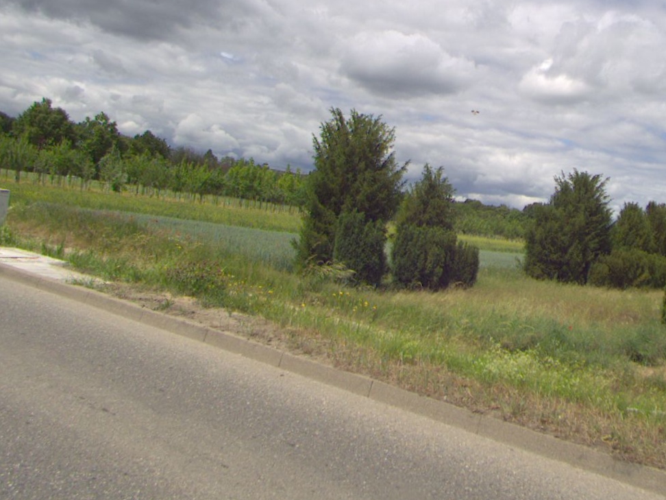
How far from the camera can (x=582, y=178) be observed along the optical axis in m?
32.8

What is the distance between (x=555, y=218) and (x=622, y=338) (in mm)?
15986

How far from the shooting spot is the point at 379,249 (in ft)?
62.3

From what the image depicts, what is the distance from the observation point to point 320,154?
71.4 ft

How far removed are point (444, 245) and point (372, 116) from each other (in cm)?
465

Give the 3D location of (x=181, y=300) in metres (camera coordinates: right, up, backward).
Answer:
(-1.63, -0.52, -8.02)

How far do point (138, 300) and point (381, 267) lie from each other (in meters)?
11.9

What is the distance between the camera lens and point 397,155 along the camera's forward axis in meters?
22.0

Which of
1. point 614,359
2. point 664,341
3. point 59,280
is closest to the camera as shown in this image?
point 59,280

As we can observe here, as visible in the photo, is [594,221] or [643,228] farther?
[643,228]

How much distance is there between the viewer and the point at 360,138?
2088 centimetres

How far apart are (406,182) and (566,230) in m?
12.6

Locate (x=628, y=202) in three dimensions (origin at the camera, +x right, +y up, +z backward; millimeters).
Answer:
(17620, 2699, -38104)

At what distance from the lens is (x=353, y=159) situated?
69.3 ft

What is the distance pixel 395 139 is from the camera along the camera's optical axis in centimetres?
2141

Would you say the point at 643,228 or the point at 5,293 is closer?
the point at 5,293

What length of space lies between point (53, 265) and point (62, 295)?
2.02 m

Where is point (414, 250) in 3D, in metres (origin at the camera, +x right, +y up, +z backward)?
(2.49, -0.02, -20.53)

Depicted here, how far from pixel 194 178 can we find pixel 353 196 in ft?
185

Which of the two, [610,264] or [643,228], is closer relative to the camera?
[610,264]

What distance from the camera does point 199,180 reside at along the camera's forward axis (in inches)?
3045

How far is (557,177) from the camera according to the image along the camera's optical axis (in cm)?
3303

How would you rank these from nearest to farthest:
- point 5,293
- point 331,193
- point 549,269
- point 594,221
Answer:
point 5,293 → point 331,193 → point 549,269 → point 594,221
